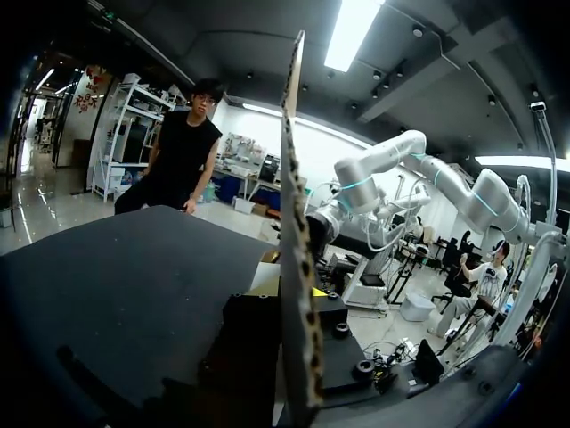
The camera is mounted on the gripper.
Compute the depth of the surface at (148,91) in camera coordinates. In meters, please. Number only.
1.96
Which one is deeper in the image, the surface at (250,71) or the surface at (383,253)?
surface at (250,71)
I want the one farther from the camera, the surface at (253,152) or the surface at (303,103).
surface at (253,152)
